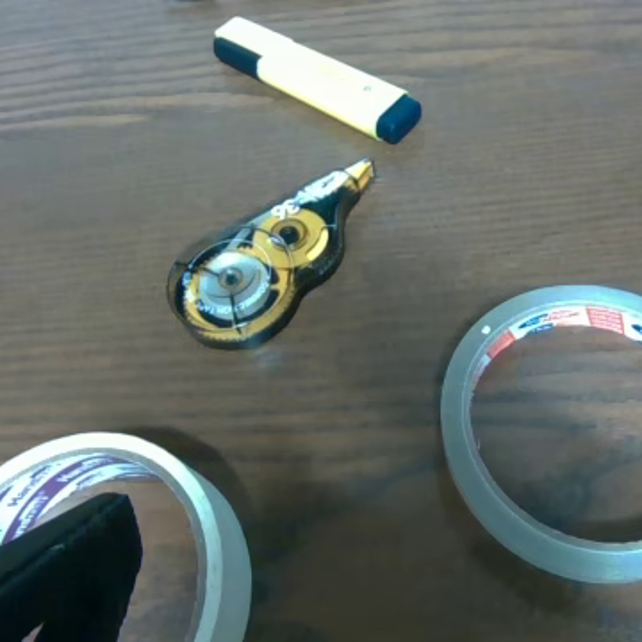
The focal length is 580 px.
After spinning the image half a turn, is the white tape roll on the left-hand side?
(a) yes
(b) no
b
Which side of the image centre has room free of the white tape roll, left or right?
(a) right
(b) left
a
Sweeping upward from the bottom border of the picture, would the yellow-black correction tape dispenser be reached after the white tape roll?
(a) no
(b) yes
b
